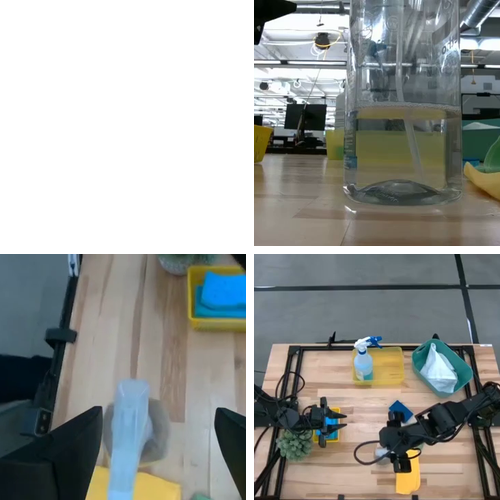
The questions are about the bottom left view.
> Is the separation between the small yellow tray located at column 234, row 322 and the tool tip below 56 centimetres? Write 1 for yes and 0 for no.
1
